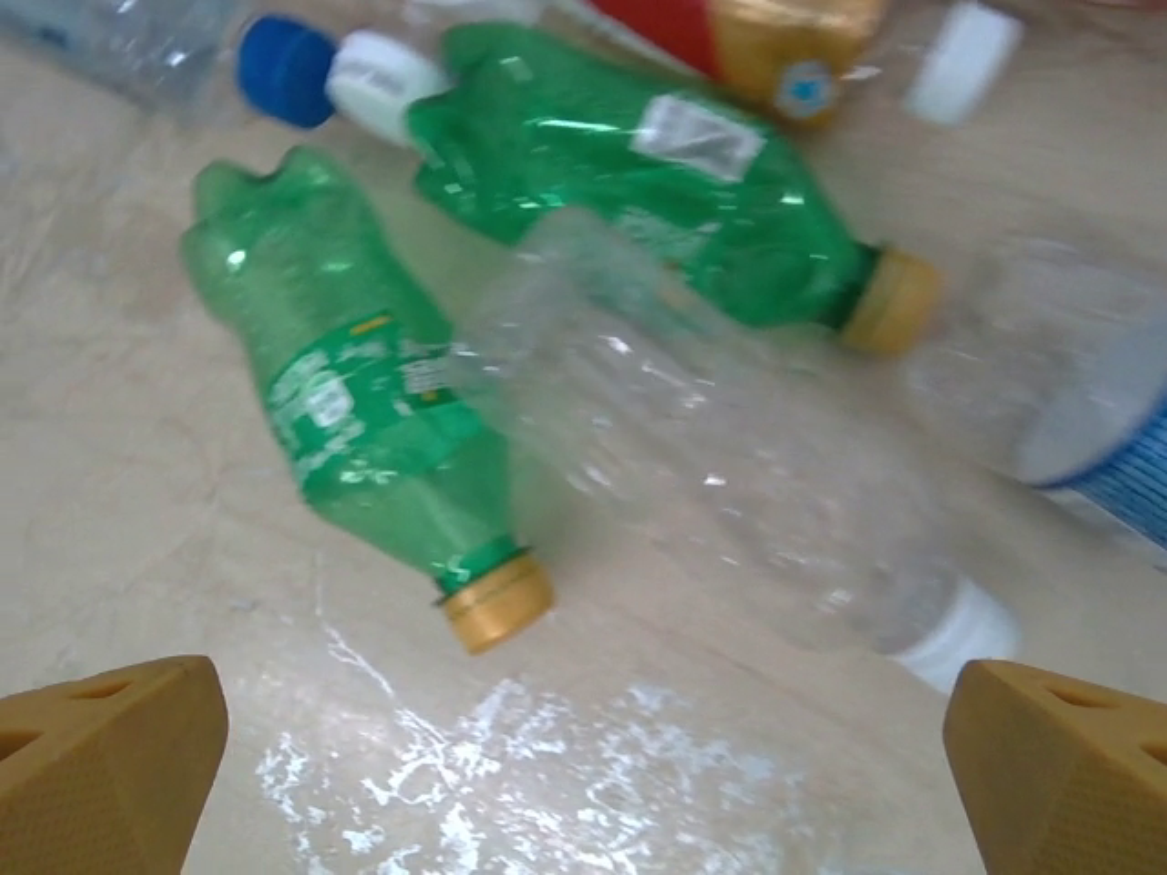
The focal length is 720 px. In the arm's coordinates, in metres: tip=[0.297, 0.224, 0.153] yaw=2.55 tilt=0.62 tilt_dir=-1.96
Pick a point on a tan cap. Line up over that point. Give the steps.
Tan cap: pixel (507, 597)
Where the gripper would land: (648, 597)
Gap right in the image ≈ -0.035 m
Gap up in the image ≈ 0.003 m
Image right, in the arm's axes = (cos(yaw), sin(yaw)) = (cos(2.55), sin(2.55)) = (-0.830, 0.558)
Image up, in the arm's axes = (-sin(yaw), cos(yaw)) = (-0.558, -0.830)
Move = gap right × image right + gap up × image up = -0.035 × (-0.830, 0.558) + 0.003 × (-0.558, -0.830) = (0.027, -0.022) m
Target = tip + move = (0.297, 0.224) + (0.027, -0.022) = (0.324, 0.202) m
Length of the move = √(0.027² + (-0.022)²) = 0.035 m
Already lined up (within 0.02 m)? 0.035 ≥ 0.02, so no
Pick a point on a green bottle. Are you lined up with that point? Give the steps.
Green bottle: pixel (289, 259)
Where the gripper would land: (648, 597)
Gap right in the image ≈ -0.097 m
Gap up in the image ≈ 0.096 m
Image right, in the arm's axes = (cos(yaw), sin(yaw)) = (cos(2.55), sin(2.55)) = (-0.830, 0.558)
Image up, in the arm's axes = (-sin(yaw), cos(yaw)) = (-0.558, -0.830)
Move = gap right × image right + gap up × image up = -0.097 × (-0.830, 0.558) + 0.096 × (-0.558, -0.830) = (0.027, -0.134) m
Target = tip + move = (0.297, 0.224) + (0.027, -0.134) = (0.324, 0.090) m
Length of the move = √(0.027² + (-0.134)²) = 0.137 m
Lined up (within 0.02 m)? 0.137 ≥ 0.02, so no
